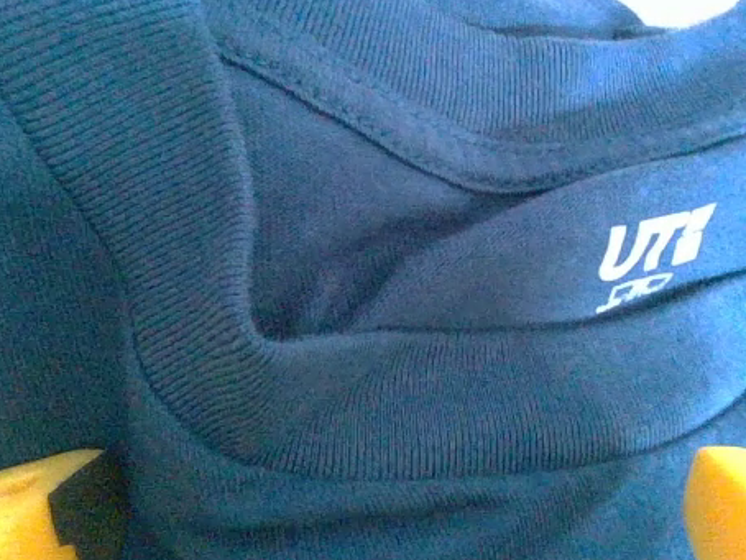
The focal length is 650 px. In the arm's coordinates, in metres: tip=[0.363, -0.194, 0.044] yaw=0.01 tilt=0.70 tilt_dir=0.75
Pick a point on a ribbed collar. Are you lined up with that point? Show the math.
Ribbed collar: pixel (408, 393)
Spot straight below the gripper: (402, 482)
Offset right in the image ≈ 0.002 m
Offset up in the image ≈ 0.013 m
Image right, in the arm's axes = (cos(yaw), sin(yaw)) = (cos(0.01), sin(0.01)) = (1.000, 0.010)
Image up, in the arm's axes = (-sin(yaw), cos(yaw)) = (-0.010, 1.000)
Move = offset right × image right + offset up × image up = 0.002 × (1.000, 0.010) + 0.013 × (-0.010, 1.000) = (0.002, 0.013) m
New position = tip + move = (0.363, -0.194) + (0.002, 0.013) = (0.365, -0.181) m
Distance to move = √(0.002² + 0.013²) = 0.013 m
Lined up (within 0.02 m)? 0.013 < 0.02, so yes
